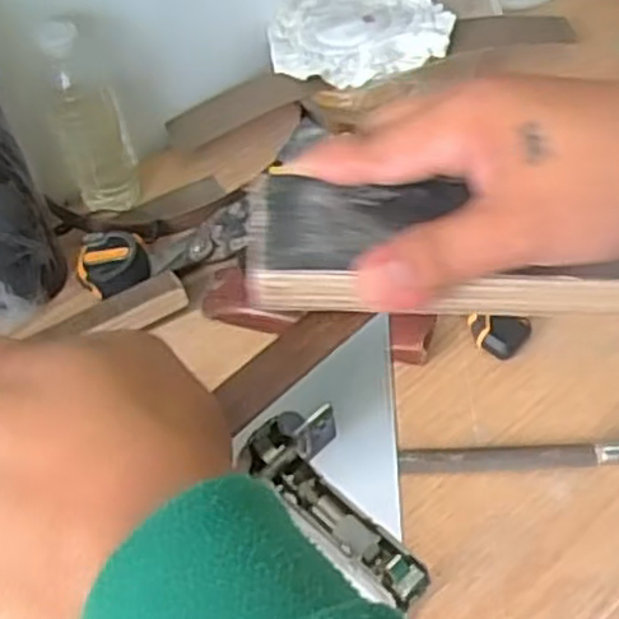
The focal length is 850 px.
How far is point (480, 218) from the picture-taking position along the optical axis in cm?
28.0

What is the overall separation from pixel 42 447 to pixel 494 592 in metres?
0.42

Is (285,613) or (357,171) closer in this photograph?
(285,613)

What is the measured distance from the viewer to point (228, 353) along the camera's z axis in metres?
0.72

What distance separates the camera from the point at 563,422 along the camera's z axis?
65.5 cm

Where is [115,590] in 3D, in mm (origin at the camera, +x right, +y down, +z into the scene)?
(-49, 71, 212)

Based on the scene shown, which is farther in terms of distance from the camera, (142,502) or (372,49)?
(372,49)

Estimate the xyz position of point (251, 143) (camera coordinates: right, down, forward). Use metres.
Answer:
(-0.058, -0.165, 0.849)

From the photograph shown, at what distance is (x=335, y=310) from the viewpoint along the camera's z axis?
0.32m

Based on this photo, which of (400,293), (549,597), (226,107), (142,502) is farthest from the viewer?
(226,107)

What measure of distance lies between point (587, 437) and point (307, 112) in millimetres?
410

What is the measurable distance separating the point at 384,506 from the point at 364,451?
25 millimetres

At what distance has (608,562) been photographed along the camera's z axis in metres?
0.58

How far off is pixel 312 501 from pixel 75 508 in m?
0.10

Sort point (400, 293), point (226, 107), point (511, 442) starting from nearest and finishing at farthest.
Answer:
point (400, 293) < point (511, 442) < point (226, 107)

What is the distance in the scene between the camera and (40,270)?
2.392ft

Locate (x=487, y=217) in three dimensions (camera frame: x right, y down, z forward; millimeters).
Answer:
(58, -30, 279)

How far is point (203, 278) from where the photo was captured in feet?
2.48

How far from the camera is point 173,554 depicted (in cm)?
20.7

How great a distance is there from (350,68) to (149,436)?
2.133 ft

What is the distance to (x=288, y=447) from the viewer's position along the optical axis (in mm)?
313

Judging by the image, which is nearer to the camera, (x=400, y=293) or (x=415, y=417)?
(x=400, y=293)

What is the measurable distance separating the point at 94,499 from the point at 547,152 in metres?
0.17
